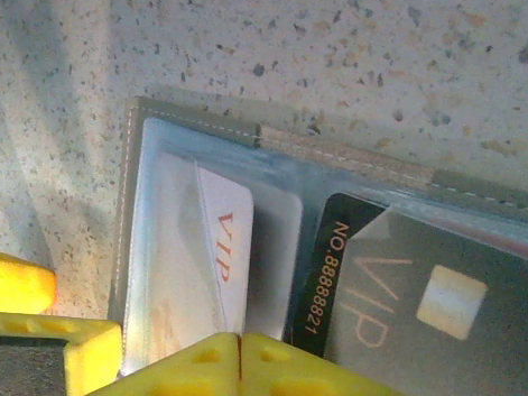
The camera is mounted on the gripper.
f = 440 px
**To crop this photo so the pale VIP card seen at column 227, row 200 is cut out but the dark VIP card seen at column 346, row 214 stays in, which side should be trimmed: right or left?**
left

**Going by the picture, should the dark VIP card seen at column 346, row 214 be shifted left or right to make it more off-centre?**
right

